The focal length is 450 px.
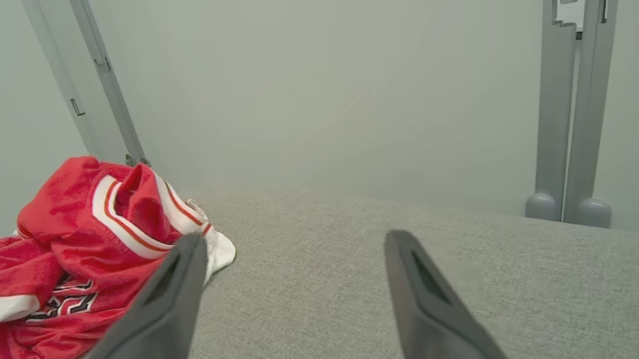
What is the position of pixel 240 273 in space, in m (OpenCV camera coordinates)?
(-0.067, 0.080, 0.373)

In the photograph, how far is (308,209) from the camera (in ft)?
1.554

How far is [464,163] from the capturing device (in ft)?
2.385

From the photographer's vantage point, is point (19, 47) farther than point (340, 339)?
Yes

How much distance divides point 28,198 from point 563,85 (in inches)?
36.33

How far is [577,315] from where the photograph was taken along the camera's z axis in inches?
10.85

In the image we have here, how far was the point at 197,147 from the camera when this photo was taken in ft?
3.635

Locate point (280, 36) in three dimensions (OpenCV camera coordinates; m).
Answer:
(-0.072, -0.259, 0.828)

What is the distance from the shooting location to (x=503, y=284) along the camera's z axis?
31.3cm

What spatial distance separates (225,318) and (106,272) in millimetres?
98

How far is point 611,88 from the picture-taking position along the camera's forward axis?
1.906 ft

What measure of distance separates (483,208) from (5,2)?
2.987ft

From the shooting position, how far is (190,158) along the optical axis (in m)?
1.142

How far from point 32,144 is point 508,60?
0.839 m

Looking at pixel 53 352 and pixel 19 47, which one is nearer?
pixel 53 352

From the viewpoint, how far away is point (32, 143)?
2.714 ft

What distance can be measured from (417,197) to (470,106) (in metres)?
0.185

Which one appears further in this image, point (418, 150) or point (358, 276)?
point (418, 150)

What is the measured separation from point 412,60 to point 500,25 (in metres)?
0.130

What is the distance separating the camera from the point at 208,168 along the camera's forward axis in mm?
1117

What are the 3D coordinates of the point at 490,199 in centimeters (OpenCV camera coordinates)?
(26.6, 3.3, 72.6)

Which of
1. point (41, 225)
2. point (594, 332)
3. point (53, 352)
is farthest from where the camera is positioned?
point (41, 225)

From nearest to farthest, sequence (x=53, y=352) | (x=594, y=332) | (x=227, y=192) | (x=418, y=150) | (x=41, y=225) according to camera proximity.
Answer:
(x=594, y=332)
(x=53, y=352)
(x=41, y=225)
(x=227, y=192)
(x=418, y=150)
